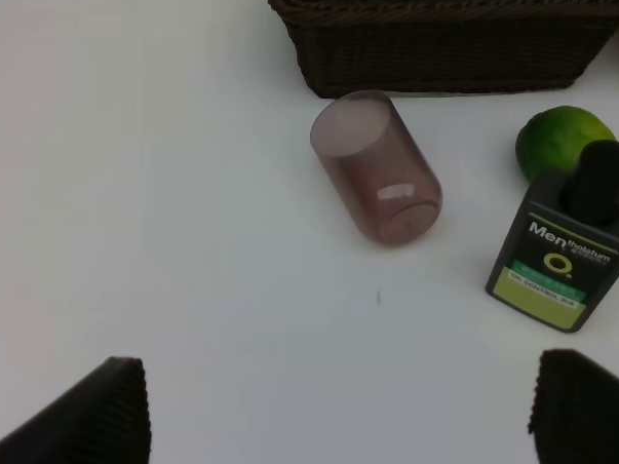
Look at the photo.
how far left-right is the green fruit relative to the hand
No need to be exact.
Right: 7 inches

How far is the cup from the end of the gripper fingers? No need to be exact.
Approximately 12 inches

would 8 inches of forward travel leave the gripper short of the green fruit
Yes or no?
Yes

